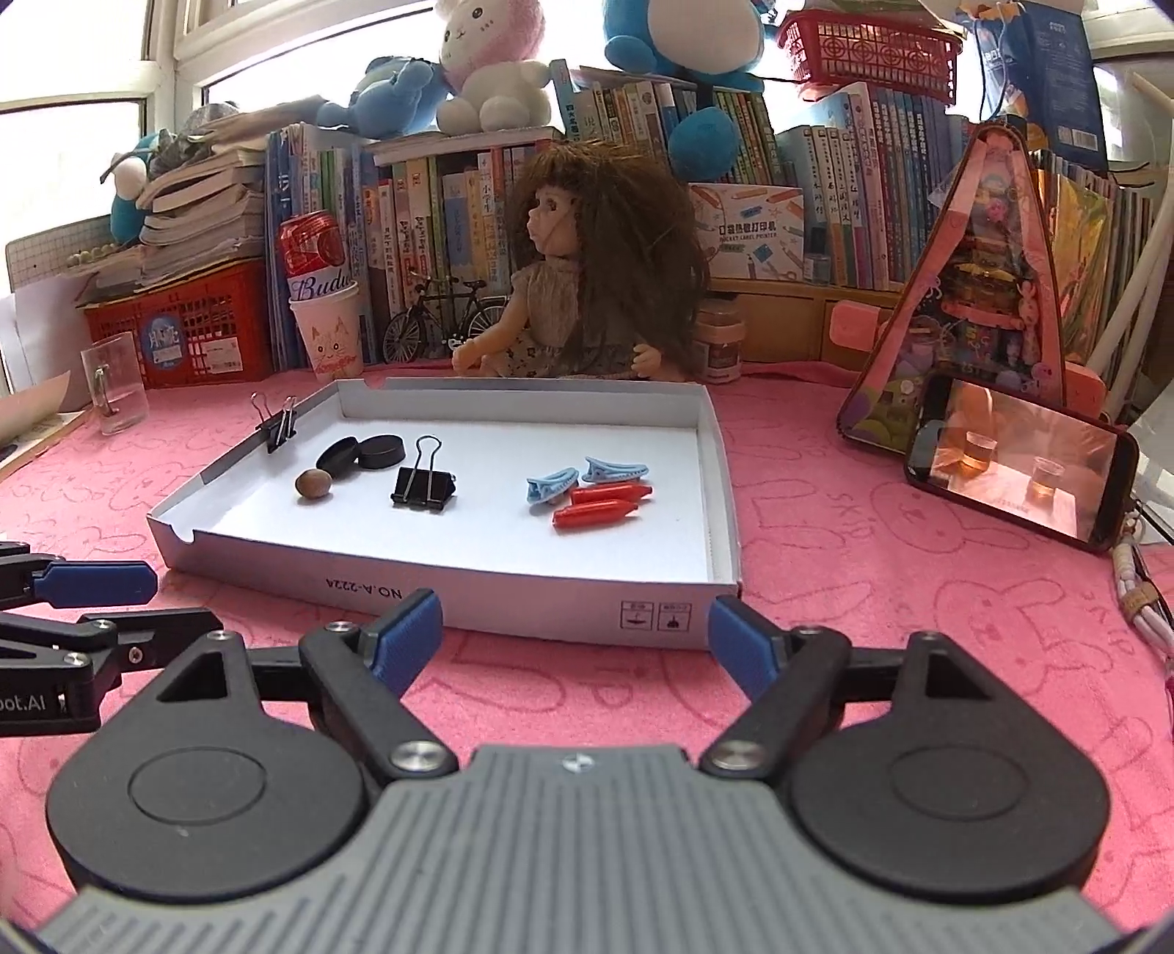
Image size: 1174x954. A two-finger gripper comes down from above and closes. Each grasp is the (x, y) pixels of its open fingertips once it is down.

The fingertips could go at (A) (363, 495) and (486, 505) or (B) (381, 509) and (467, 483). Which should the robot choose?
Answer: A

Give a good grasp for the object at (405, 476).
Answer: [[370, 492], [485, 500]]

